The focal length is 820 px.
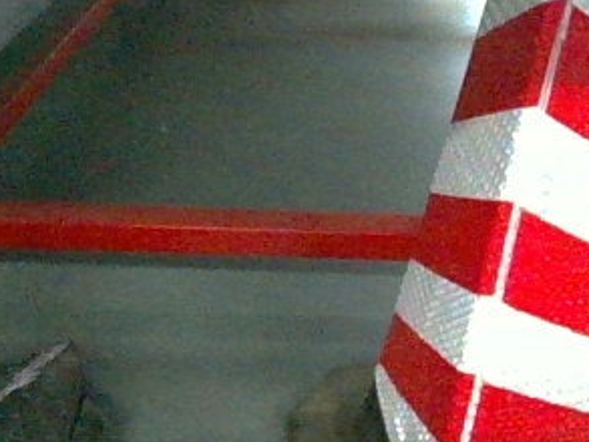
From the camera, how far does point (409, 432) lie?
25.85 inches

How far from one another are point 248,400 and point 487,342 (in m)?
0.385

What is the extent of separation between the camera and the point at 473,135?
21.70 inches

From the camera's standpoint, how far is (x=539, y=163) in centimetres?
48.4

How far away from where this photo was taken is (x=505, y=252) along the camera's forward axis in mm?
512

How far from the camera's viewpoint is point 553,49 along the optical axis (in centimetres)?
45.8

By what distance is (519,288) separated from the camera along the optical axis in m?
0.519

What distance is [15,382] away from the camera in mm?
88

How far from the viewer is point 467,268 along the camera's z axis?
0.552 metres

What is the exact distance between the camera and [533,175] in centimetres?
48.8

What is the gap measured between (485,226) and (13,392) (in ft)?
1.534

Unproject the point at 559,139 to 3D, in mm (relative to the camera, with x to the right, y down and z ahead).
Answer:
(159, -49, 477)

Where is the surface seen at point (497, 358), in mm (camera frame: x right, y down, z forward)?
(137, 93, 542)

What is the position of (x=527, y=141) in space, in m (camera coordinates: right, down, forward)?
(0.141, -0.048, 0.484)
